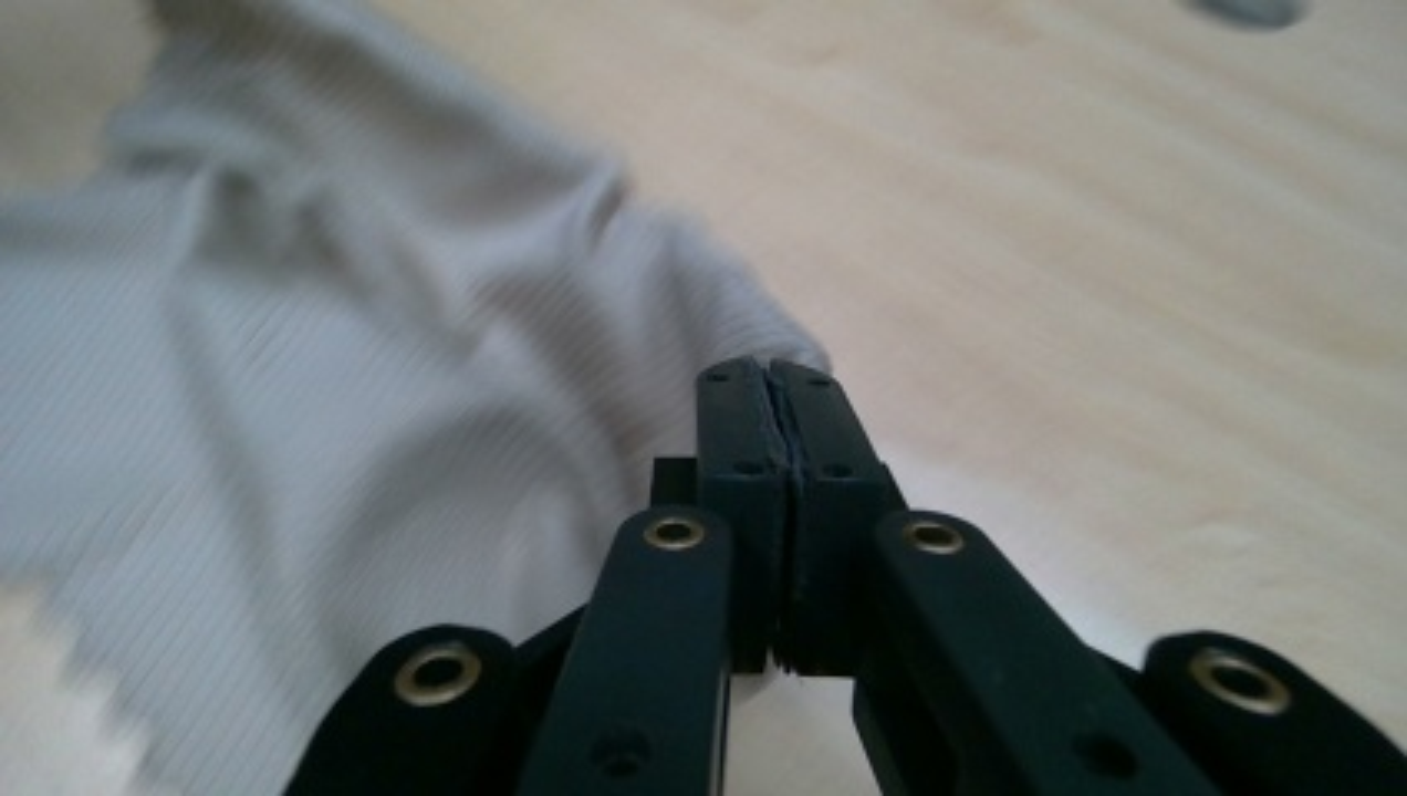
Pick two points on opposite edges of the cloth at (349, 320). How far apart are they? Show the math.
Physical span ≈ 14.3 cm
Endpoints: (53, 605), (548, 130)
Apparent span = √((548 - 53)² + (605 - 130)²) = 686 px
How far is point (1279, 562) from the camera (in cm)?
16.3
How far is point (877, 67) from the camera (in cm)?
24.2
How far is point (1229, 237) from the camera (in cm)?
21.3
